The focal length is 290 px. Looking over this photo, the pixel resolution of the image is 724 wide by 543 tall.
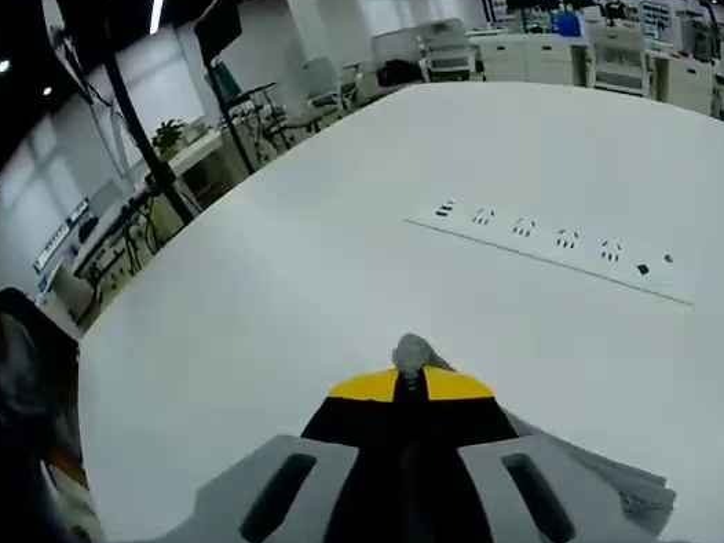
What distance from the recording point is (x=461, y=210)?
0.932 feet

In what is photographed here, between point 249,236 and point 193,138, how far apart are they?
8.540 ft

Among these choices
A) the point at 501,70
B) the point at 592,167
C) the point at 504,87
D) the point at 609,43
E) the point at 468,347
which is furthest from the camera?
the point at 501,70

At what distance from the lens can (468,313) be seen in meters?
0.202

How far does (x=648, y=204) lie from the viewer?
187 mm

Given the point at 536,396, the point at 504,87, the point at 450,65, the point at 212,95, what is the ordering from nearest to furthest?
the point at 536,396, the point at 504,87, the point at 450,65, the point at 212,95

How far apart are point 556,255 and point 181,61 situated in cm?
481.0

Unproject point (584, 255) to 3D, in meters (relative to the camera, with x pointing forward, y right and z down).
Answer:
(0.190, 0.182, -0.008)

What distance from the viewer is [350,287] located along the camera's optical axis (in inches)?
10.35

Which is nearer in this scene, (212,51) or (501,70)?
(212,51)

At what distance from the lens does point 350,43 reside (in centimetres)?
322.1

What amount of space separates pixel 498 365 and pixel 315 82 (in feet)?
11.142

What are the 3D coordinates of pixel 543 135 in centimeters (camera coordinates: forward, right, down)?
(34.2, 26.9, -20.1)

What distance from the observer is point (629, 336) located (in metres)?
0.132

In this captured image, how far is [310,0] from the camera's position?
263.5cm

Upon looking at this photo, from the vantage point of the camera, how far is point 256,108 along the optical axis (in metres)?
1.816

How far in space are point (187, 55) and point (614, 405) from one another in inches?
194.17

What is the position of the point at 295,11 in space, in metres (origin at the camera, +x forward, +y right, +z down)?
(2.907, -1.156, -3.674)

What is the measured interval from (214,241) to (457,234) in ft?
1.237

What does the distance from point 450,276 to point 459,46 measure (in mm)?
2549

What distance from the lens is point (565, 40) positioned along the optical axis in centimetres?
131.8

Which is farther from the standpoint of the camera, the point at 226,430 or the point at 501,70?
the point at 501,70

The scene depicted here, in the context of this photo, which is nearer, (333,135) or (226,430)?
(226,430)
